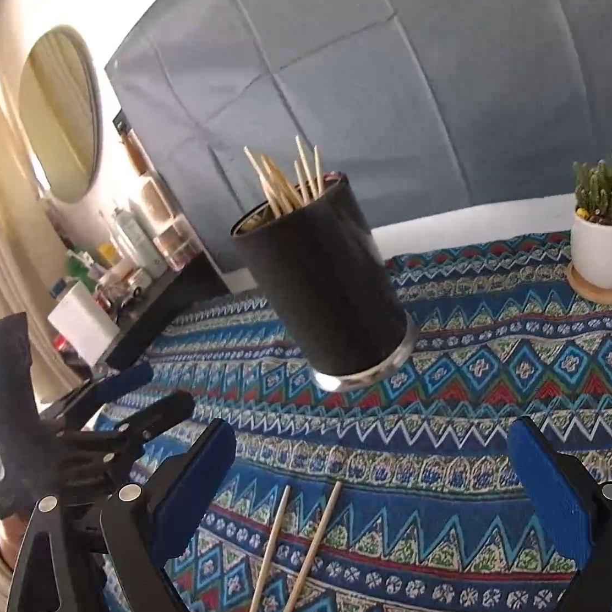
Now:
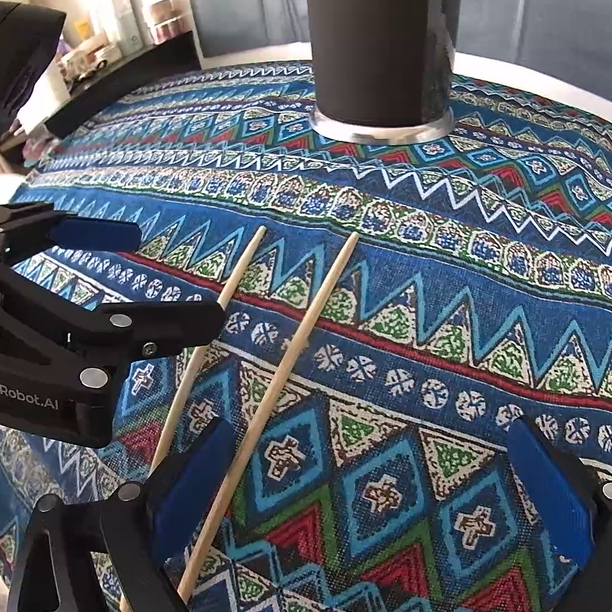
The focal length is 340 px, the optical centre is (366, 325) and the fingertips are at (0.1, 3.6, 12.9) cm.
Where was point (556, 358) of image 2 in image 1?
[481, 548]
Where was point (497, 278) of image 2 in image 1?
[439, 497]
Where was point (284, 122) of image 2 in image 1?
[291, 374]
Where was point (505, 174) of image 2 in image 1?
[449, 394]
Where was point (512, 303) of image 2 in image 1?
[450, 513]
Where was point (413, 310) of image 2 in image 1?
[381, 534]
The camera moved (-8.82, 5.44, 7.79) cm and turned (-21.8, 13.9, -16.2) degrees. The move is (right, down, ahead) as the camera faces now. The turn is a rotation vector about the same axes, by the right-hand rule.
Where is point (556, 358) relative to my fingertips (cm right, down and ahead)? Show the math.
In image 1: (481, 548)
Lens distortion: noticeable, but triangulation still works here
Without the rotation = (481, 548) rotated by (21.8, -13.9, 16.2) degrees = (346, 399)
Shift in x = 346 - 556 = -210 px
Pixels from centre = 346 - 366 = -20 px
Depth = (focal length * move right - pixels from centre * move ahead) / shift = (340 * (-8.82) - (-20) * 7.79) / (-210) = (-2998.8 - (-155.8)) / (-210) = -2843 / (-210) = 13.5 cm
Right of the camera ≈ 8.5 cm
Down from the camera ≈ 1.5 cm
From the fingertips = (right, down, depth) - fingertips = (8.5, 1.5, 13.5) - (0.1, 3.6, 12.9) = (8.4, -2.1, 0.6) cm
Would the fingertips close on that exact spot? no
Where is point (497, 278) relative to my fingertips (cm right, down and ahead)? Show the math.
In image 1: (439, 497)
Lens distortion: noticeable, but triangulation still works here
Without the rotation = (439, 497) rotated by (21.8, -13.9, 16.2) degrees = (324, 356)
Shift in x = 324 - 497 = -173 px
Pixels from centre = 324 - 366 = -42 px
Depth = (focal length * move right - pixels from centre * move ahead) / shift = (340 * (-8.82) - (-42) * 7.79) / (-173) = (-2998.8 - (-327.18)) / (-173) = -2671.62 / (-173) = 15.4 cm
Right of the camera ≈ 6.3 cm
Down from the camera ≈ -2.3 cm
From the fingertips = (right, down, depth) - fingertips = (6.3, -2.3, 15.4) - (0.1, 3.6, 12.9) = (6.2, -5.9, 2.5) cm
Would the fingertips close on that exact spot? no
